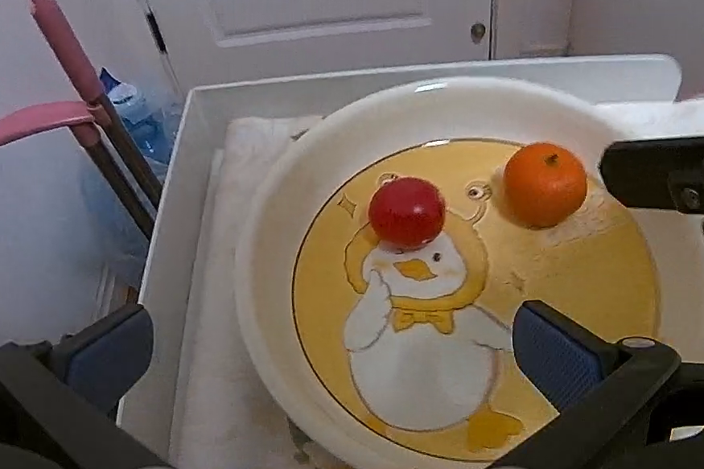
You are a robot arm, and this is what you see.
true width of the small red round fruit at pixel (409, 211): 3.3 centimeters
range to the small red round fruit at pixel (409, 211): 25.0 centimeters
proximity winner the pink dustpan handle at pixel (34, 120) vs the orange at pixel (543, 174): the orange
